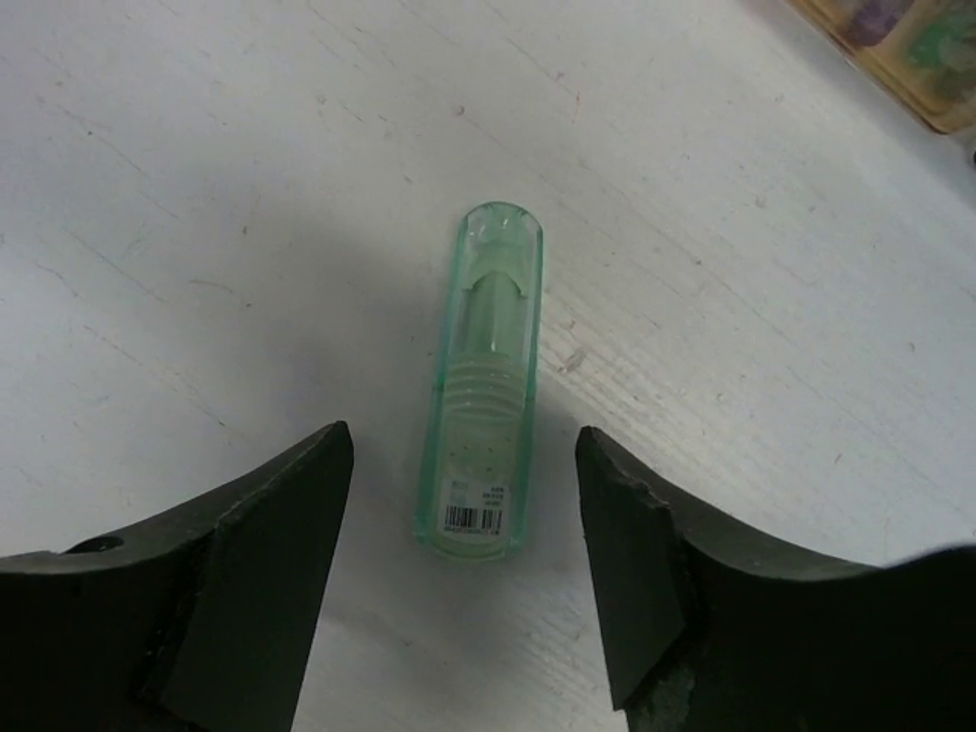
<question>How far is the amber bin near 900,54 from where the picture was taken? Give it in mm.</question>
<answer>144 mm</answer>
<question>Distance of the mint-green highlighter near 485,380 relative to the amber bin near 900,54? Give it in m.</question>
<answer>0.129 m</answer>
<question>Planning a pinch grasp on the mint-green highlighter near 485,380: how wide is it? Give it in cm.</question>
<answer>2.4 cm</answer>
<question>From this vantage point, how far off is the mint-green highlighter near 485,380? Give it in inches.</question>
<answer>5.5 in</answer>
